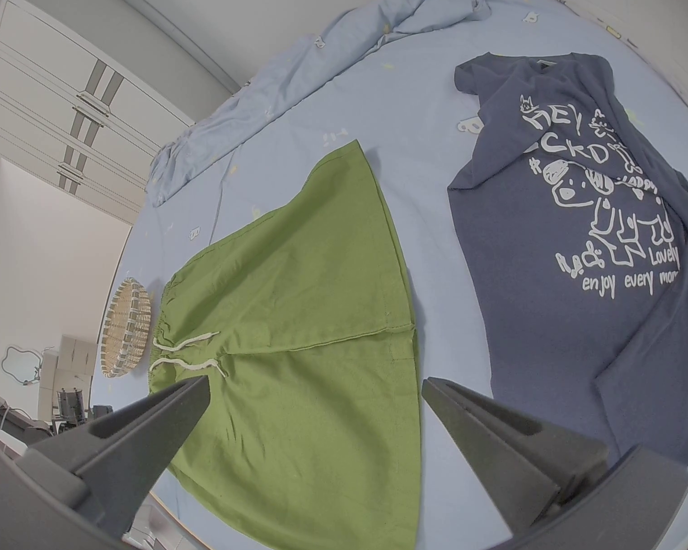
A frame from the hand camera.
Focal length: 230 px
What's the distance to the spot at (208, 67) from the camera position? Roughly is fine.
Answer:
40 inches.
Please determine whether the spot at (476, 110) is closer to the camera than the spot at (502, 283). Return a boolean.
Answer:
False
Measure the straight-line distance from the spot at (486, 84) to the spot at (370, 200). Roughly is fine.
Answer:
9 inches.
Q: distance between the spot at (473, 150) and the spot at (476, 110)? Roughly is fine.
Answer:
3 inches.
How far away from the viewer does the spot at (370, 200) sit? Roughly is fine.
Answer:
11 inches.
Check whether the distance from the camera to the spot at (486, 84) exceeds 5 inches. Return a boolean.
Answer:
True
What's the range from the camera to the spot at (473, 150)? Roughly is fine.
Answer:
10 inches.
